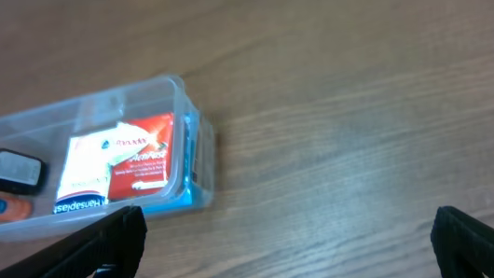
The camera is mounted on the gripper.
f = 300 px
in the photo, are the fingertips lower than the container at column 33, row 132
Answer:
Yes.
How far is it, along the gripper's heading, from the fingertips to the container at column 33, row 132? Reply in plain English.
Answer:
Along the tool axis, the container at column 33, row 132 sits beyond the tool tip by 262mm.
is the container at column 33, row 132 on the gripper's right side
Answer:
no
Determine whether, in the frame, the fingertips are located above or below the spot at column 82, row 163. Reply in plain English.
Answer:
In the frame, the fingertips are below the spot at column 82, row 163.
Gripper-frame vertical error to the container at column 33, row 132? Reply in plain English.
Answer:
The up/down offset of the container at column 33, row 132 from the tool axis, in the gripper frame, is 111mm down.
